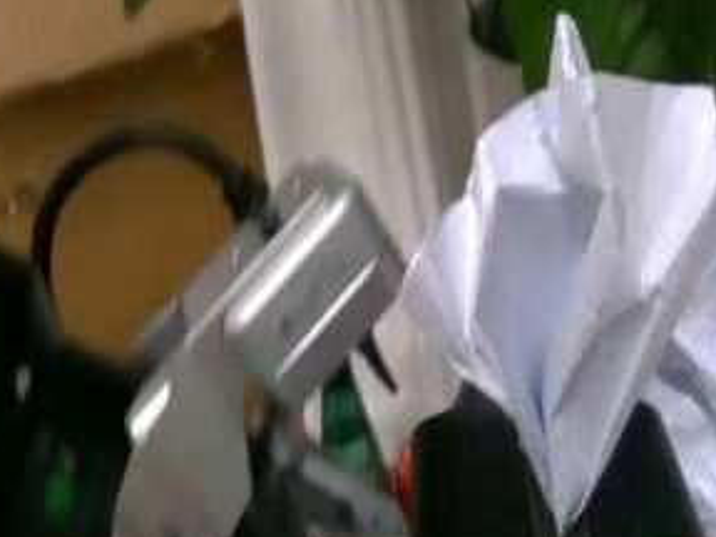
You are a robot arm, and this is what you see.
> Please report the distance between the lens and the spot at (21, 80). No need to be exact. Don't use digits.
Eight hundred ten millimetres
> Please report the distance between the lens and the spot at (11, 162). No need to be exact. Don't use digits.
Eight hundred eighty-four millimetres
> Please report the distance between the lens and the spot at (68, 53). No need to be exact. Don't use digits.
Eight hundred twenty-four millimetres
